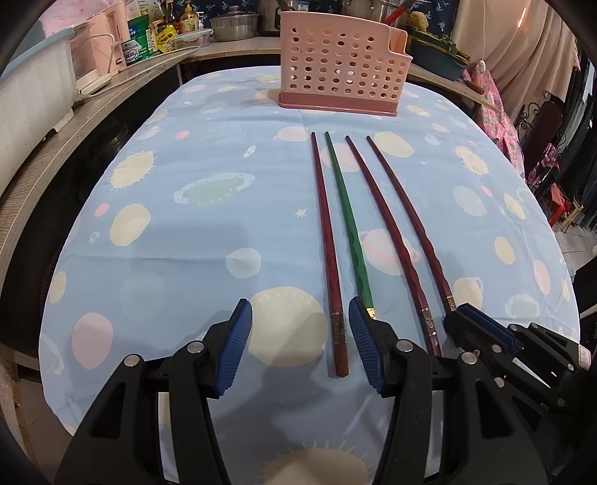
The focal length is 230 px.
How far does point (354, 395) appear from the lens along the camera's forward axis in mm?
109

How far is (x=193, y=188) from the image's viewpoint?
0.191 m

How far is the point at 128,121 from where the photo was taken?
39.8 centimetres

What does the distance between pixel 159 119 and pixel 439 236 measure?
1.325 feet

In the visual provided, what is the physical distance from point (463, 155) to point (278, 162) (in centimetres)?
27.3

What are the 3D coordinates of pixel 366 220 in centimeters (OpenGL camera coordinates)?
(5.4, 1.7, -17.9)

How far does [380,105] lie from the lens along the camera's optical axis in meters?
0.285

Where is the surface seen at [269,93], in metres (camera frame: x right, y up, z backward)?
(-0.049, 0.242, -0.316)

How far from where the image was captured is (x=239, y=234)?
16.6 centimetres

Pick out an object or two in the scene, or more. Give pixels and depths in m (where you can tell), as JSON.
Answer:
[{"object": "wooden counter", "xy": [56, 142]}, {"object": "dark basin", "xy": [437, 56]}, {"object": "pink perforated utensil basket", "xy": [341, 63], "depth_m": 0.229}]

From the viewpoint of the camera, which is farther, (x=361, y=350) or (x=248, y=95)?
(x=248, y=95)

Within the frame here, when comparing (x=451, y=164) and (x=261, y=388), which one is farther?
(x=451, y=164)

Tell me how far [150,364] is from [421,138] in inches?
14.24

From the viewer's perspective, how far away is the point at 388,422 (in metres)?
0.099

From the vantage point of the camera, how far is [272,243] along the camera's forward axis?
0.163m

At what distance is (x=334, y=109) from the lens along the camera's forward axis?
0.285m

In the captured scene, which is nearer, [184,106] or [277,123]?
[277,123]

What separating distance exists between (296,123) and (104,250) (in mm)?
252
